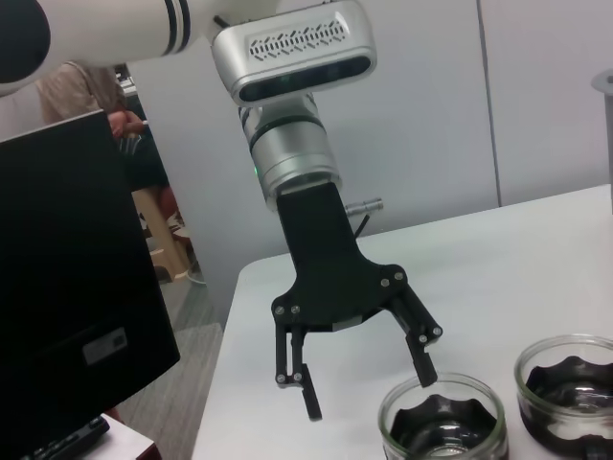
From this vantage point, how far off is the dark monitor located at (x=77, y=287)?
Answer:
629 mm
For the log: distance between the surface at (x=552, y=241) and the dark monitor located at (x=77, y=287)?
Answer:
499 mm
How far into the scene is the surface at (x=173, y=155), counting from the camera?
Answer:
706 mm
Order the surface at (x=437, y=353) and the surface at (x=359, y=184) by distance to the camera: which is closest?
Answer:
the surface at (x=437, y=353)
What's the distance to the surface at (x=413, y=271) from the camera position?
Answer:
606 mm
In terms of depth, which comes first from the camera: the surface at (x=329, y=214) or the surface at (x=540, y=72)?
Answer:
the surface at (x=329, y=214)
Tell me the distance from the viewpoint to the surface at (x=552, y=241).
Answer:
591 mm
